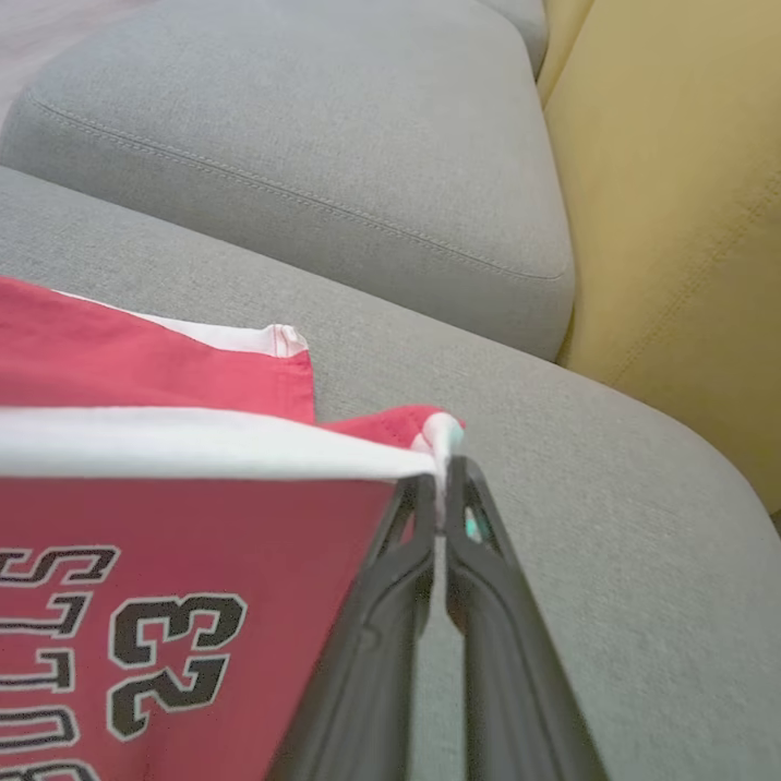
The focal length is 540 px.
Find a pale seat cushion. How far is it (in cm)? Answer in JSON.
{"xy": [309, 124], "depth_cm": 53.8}
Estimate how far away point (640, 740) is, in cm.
22.4
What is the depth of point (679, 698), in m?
0.245
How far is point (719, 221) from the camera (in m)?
0.423
